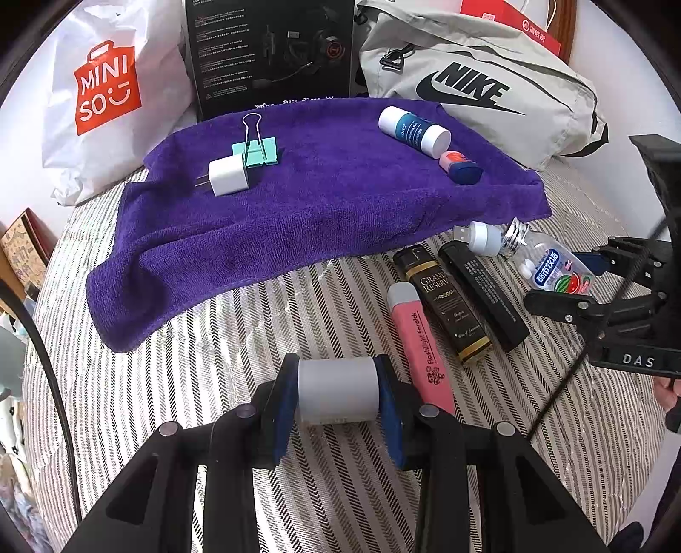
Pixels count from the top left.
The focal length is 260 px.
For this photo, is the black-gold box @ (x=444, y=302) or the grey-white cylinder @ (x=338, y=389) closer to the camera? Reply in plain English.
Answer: the grey-white cylinder
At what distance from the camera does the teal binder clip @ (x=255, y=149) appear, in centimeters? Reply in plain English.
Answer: Approximately 20.0 cm.
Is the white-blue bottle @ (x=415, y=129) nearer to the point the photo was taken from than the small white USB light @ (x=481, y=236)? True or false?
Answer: False.
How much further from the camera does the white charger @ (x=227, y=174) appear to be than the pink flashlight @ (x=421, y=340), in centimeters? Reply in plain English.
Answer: 4.8 cm more distance.
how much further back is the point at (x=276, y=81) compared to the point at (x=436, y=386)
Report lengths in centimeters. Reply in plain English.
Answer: The point at (x=276, y=81) is farther by 13.8 cm.
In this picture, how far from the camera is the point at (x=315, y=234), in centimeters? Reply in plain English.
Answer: 13.6 cm or so.
